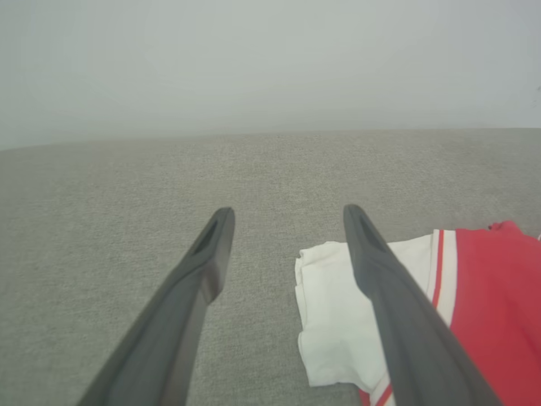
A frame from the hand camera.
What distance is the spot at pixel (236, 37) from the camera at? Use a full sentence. In camera coordinates, the spot at pixel (236, 37) has a depth of 18.1 inches.
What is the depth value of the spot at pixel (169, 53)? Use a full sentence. From where the picture was taken, the spot at pixel (169, 53) is about 18.5 inches away.
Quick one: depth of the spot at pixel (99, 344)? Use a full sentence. Along the camera's viewing axis, the spot at pixel (99, 344) is 8.1 inches out.
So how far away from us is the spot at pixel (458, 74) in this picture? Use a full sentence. The camera is separated from the spot at pixel (458, 74) by 20.9 inches.
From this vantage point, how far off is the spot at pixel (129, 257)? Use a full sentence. In this image, the depth of the spot at pixel (129, 257) is roughly 10.0 inches.
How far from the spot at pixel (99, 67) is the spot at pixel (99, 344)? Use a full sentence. Taking depth into account, the spot at pixel (99, 344) and the spot at pixel (99, 67) are 18.0 inches apart.
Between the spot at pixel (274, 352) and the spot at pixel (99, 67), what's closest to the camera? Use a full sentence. Comparing the spot at pixel (274, 352) with the spot at pixel (99, 67), the nearer to the camera is the spot at pixel (274, 352).
